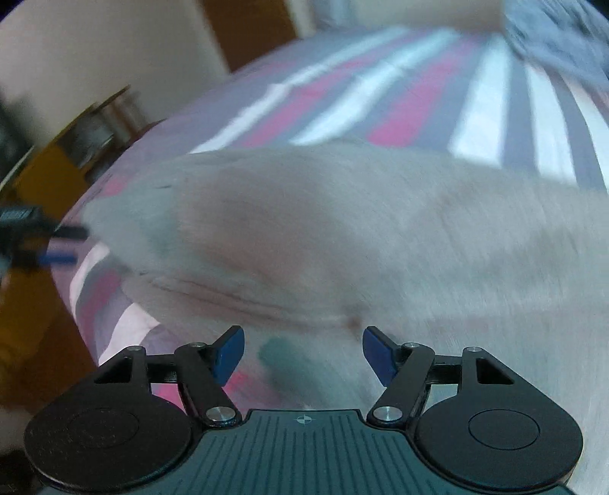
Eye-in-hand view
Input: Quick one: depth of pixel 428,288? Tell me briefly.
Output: Roughly 0.172 m from the viewpoint.
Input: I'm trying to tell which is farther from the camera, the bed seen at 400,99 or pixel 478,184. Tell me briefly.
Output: The bed seen at 400,99, I'd say.
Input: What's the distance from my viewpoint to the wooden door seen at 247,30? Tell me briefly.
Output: Close to 1.509 m.
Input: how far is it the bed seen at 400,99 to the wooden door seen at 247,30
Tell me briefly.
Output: The distance is about 2.001 m.
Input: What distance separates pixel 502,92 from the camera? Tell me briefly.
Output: 0.282 m.
